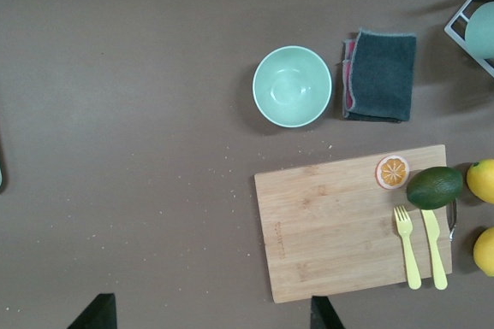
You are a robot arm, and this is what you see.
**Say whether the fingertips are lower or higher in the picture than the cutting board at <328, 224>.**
lower

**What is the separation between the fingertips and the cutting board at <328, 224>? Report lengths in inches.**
17.3 in

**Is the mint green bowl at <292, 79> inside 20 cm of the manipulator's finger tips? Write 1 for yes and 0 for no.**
0

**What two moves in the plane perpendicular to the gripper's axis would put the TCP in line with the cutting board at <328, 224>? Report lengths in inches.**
right: 6.7 in, then down: 2.3 in

